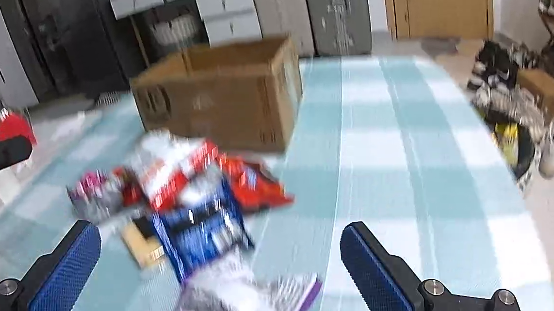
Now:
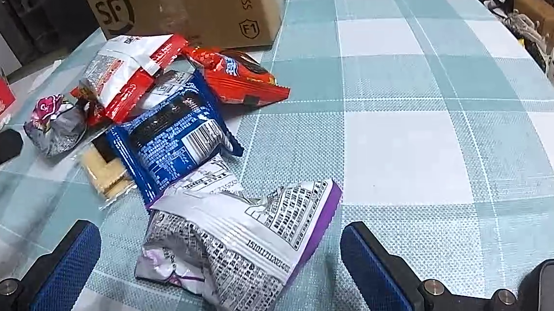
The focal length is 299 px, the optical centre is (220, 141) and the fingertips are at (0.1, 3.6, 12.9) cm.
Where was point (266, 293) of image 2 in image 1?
out of view
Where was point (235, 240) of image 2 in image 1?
[246, 309]
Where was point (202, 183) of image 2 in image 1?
[224, 269]
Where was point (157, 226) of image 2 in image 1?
[188, 296]
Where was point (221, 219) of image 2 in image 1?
[239, 296]
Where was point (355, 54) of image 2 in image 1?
[351, 166]
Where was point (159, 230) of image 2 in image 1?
[190, 299]
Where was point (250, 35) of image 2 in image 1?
[267, 141]
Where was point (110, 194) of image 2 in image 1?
[147, 264]
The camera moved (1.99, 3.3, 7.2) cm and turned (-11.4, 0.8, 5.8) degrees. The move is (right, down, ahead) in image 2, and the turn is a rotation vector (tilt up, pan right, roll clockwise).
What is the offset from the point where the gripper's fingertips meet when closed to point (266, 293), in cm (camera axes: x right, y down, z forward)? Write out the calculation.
In image 1: out of view, so can't triangulate
Depth: about 12.2 cm
Right of the camera: about 2.1 cm
Down from the camera: about 6.9 cm
From the fingertips = (right, down, depth) - fingertips = (2.1, 6.9, 12.2) - (0.1, 3.6, 12.9) = (2.0, 3.3, -0.7) cm
Between the fingers? no
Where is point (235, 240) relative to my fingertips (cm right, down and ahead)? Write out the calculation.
In image 1: (246, 309)
Lens distortion: too large to triangulate
Depth: about 13.0 cm
Right of the camera = (x - centre x) * depth / focal length = (235 - 220) * 13.0 / 299 = 0.7 cm
Down from the camera = (y - centre y) * depth / focal length = (240 - 141) * 13.0 / 299 = 4.3 cm
From the fingertips = (right, down, depth) - fingertips = (0.7, 4.3, 13.0) - (0.1, 3.6, 12.9) = (0.6, 0.7, 0.1) cm
Between the fingers? yes
